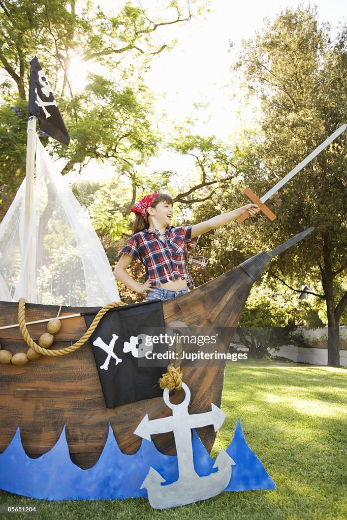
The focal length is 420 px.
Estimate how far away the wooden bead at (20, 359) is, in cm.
197.7
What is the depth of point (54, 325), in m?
2.006
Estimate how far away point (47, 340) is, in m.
1.978
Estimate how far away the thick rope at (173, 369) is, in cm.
195.6
